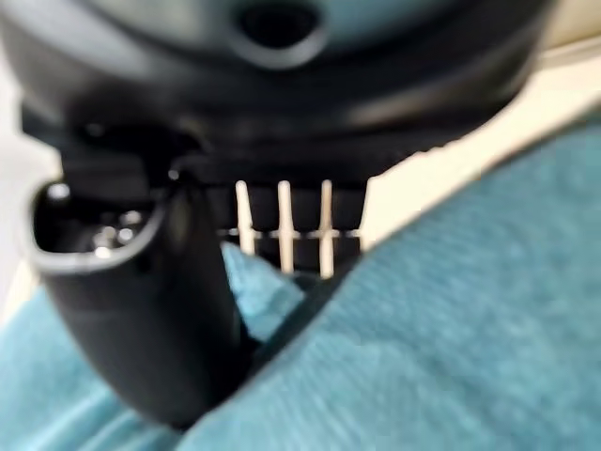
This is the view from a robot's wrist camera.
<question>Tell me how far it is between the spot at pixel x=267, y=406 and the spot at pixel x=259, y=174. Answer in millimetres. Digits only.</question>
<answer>58</answer>
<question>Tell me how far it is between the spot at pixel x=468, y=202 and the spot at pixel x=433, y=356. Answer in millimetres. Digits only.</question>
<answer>38</answer>
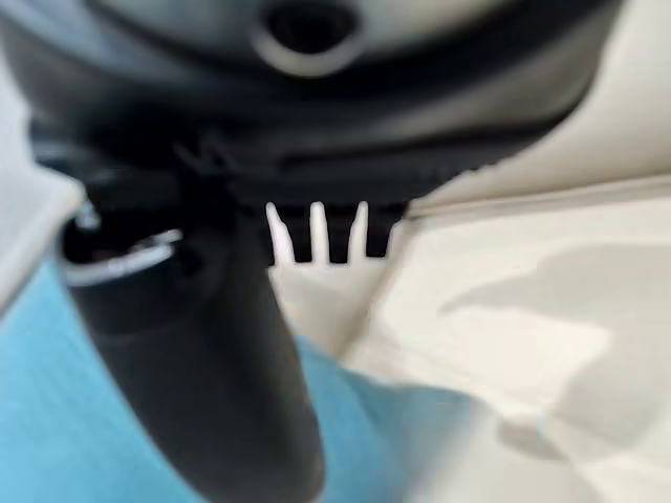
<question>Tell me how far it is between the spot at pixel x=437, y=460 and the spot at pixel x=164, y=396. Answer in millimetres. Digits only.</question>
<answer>212</answer>
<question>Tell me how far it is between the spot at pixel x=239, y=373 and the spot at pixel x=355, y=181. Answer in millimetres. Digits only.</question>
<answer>49</answer>
